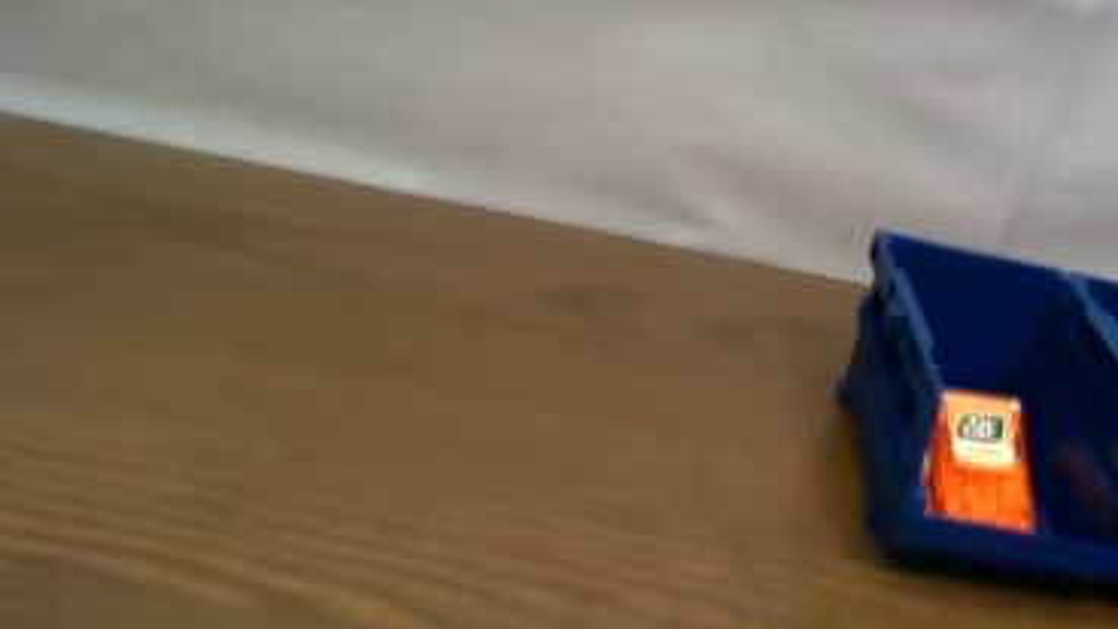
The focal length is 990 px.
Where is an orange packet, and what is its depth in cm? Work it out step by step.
Location: (973, 472)
Edges: (928, 460), (1025, 460)
Size in the image = 1025 - 928 = 97 px
Actual size ≈ 3.9 cm
Distance from the camera = focal length × actual size / size in the image = 990 × 3.9 / 97 = 39.8 cm
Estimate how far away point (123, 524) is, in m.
0.34
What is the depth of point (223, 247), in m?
0.51
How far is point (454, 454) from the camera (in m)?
0.40
